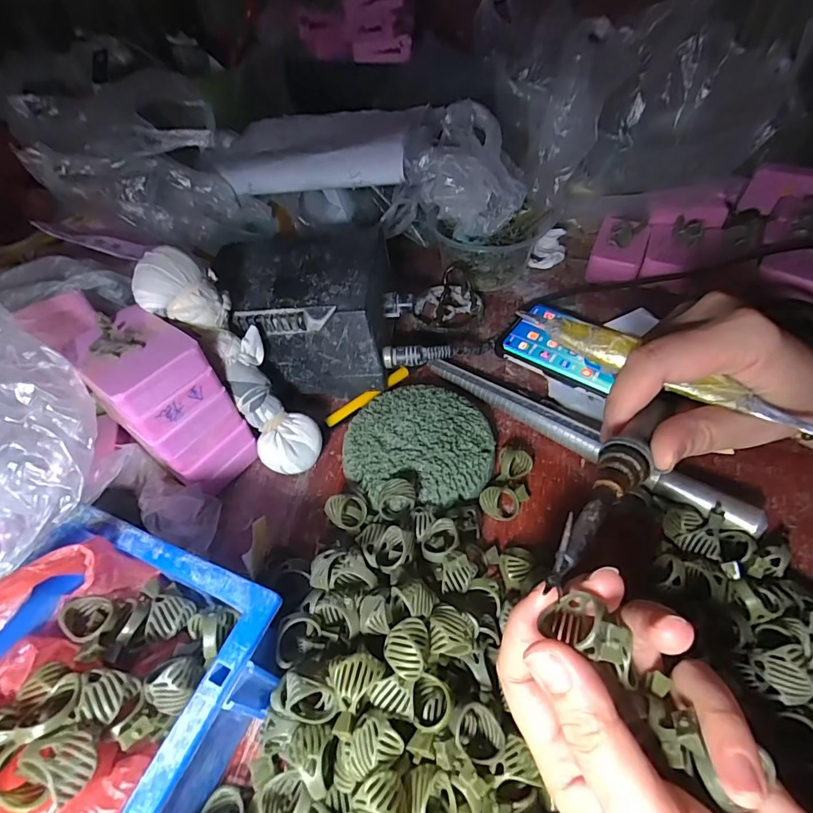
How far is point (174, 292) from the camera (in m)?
0.264
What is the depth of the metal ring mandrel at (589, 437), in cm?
31.8
